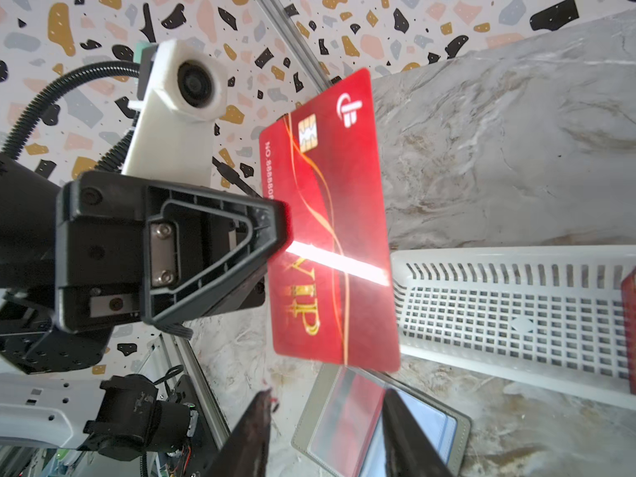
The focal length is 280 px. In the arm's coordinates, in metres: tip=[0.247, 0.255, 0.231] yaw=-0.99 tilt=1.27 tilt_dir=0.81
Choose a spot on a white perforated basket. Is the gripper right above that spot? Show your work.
White perforated basket: at (518, 314)
Where the gripper would land: (484, 470)
Error right in the image: about 0.069 m
Error up in the image: about 0.105 m
Image right, in the arm's axes = (cos(yaw), sin(yaw)) = (cos(-0.99), sin(-0.99)) = (0.549, -0.836)
Image up, in the arm's axes = (-sin(yaw), cos(yaw)) = (0.836, 0.549)
Move = error right * image right + error up * image up = 0.069 * (0.549, -0.836) + 0.105 * (0.836, 0.549) = (0.126, 0.000) m
Goal = tip + move = (0.247, 0.255) + (0.126, 0.000) = (0.373, 0.255) m
Distance to move = sqrt(0.126^2 + 0.000^2) = 0.126 m
Lined up (within 0.02 m)? 0.126 >= 0.02, so no
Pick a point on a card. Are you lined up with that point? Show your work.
Card: at (330, 278)
Where the gripper would land: (484, 470)
Error right in the image: about 0.016 m (as if seen from straight overhead; perspective puts the point's pixel left of the landing spot)
Error up in the image: about 0.031 m
Image right, in the arm's axes = (cos(yaw), sin(yaw)) = (cos(-0.99), sin(-0.99)) = (0.549, -0.836)
Image up, in the arm's axes = (-sin(yaw), cos(yaw)) = (0.836, 0.549)
Move = error right * image right + error up * image up = 0.016 * (0.549, -0.836) + 0.031 * (0.836, 0.549) = (0.035, 0.004) m
Goal = tip + move = (0.247, 0.255) + (0.035, 0.004) = (0.282, 0.259) m
Distance to move = sqrt(0.035^2 + 0.004^2) = 0.035 m
Lined up (within 0.02 m)? 0.035 >= 0.02, so no
